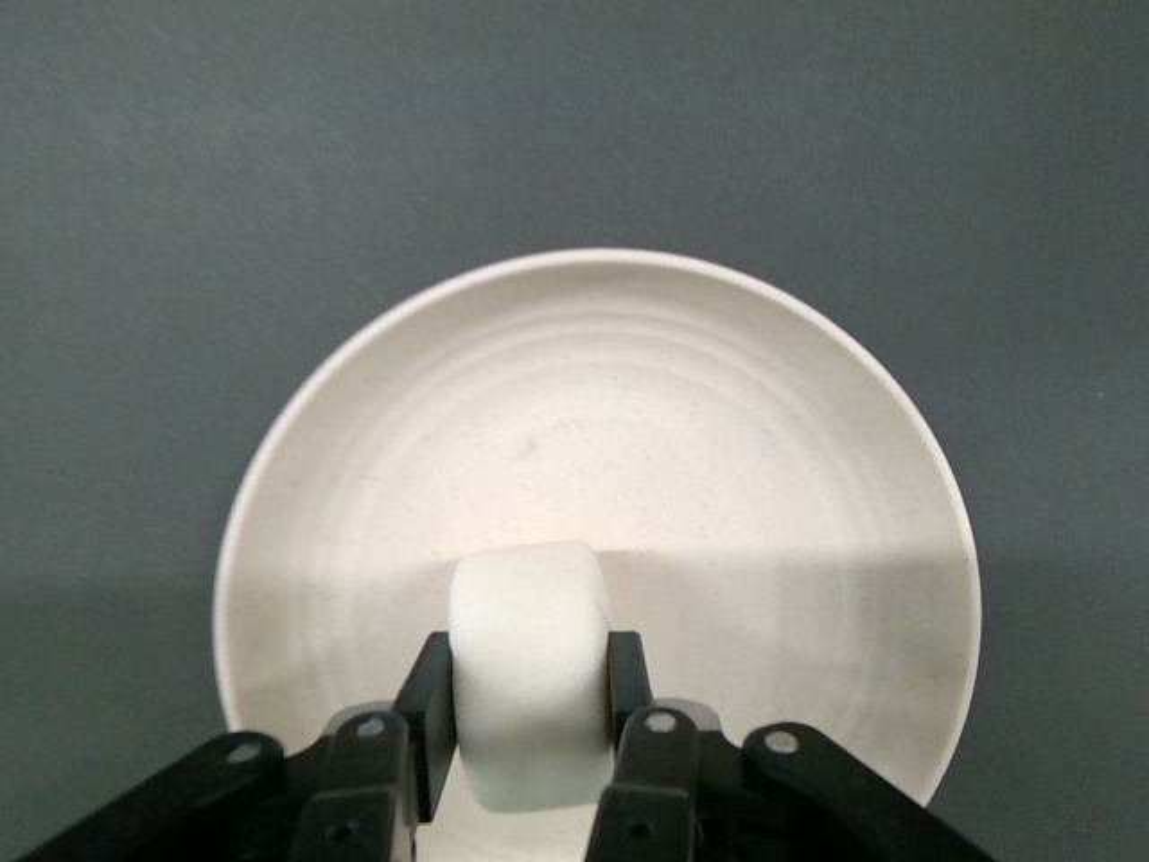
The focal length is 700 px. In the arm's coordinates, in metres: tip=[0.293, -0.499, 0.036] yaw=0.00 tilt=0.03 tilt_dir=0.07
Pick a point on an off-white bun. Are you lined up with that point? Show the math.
Off-white bun: at (526, 674)
Where the gripper would land: (536, 701)
Offset right in the image ≈ 0.000 m
Offset up in the image ≈ 0.017 m
Image right, in the arm's axes = (cos(yaw), sin(yaw)) = (cos(0.00), sin(0.00)) = (1.000, 0.000)
Image up, in the arm's axes = (-sin(yaw), cos(yaw)) = (0.000, 1.000)
Move = offset right × image right + offset up × image up = 0.000 × (1.000, 0.000) + 0.017 × (0.000, 1.000) = (0.000, 0.017) m
Target = tip + move = (0.293, -0.499) + (0.000, 0.017) = (0.293, -0.482) m
Length of the move = √(0.000² + 0.017²) = 0.017 m
Lined up (within 0.02 m)? 0.017 < 0.02, so yes
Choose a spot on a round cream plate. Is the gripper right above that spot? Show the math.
Round cream plate: at (593, 433)
Where the gripper would land: (536, 701)
Offset right in the image ≈ 0.016 m
Offset up in the image ≈ 0.061 m
Image right, in the arm's axes = (cos(yaw), sin(yaw)) = (cos(0.00), sin(0.00)) = (1.000, 0.000)
Image up, in the arm's axes = (-sin(yaw), cos(yaw)) = (0.000, 1.000)
Move = offset right × image right + offset up × image up = 0.016 × (1.000, 0.000) + 0.061 × (0.000, 1.000) = (0.016, 0.061) m
Target = tip + move = (0.293, -0.499) + (0.016, 0.061) = (0.309, -0.438) m
Length of the move = √(0.016² + 0.061²) = 0.063 m
Lined up (within 0.02 m)? 0.063 ≥ 0.02, so no
